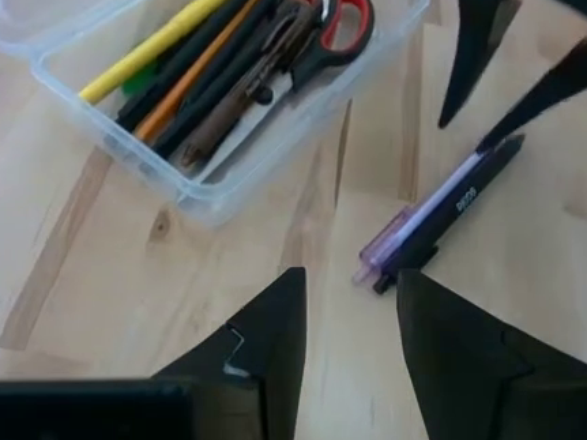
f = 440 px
Input: If the orange pencil @ (153, 124) were nudged slightly to the left from the camera's view, would the orange pencil @ (153, 124) and the purple pen @ (380, 251) end up closer together or further apart?
Options: further apart | closer together
Output: further apart
Input: If the purple pen @ (380, 251) and the yellow marker @ (202, 7) were accidentally swapped, on which side of the purple pen @ (380, 251) would the yellow marker @ (202, 7) then be, right or left?
Options: right | left
Output: right
Input: Viewing the camera frame correctly, on which side of the gripper is the orange pencil @ (153, 124), left or right?
Options: right | left
Output: left
Input: If a level laser beam moves downward across the image from its top, which of the orange pencil @ (153, 124) or the yellow marker @ (202, 7) does it cross first?
Options: the yellow marker | the orange pencil
Output: the yellow marker
